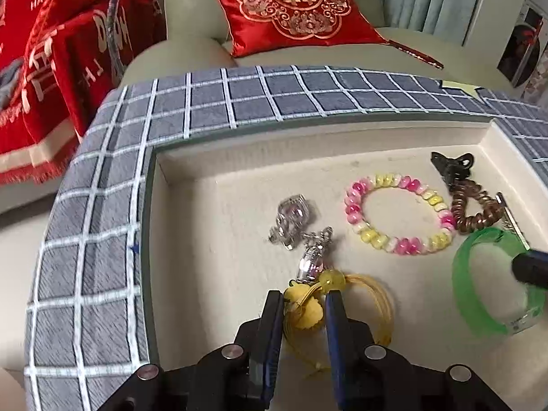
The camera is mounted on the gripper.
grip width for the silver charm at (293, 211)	1.6 centimeters
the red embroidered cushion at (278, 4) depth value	51.9 centimeters
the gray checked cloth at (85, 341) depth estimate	10.8 centimeters
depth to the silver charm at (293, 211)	15.4 centimeters
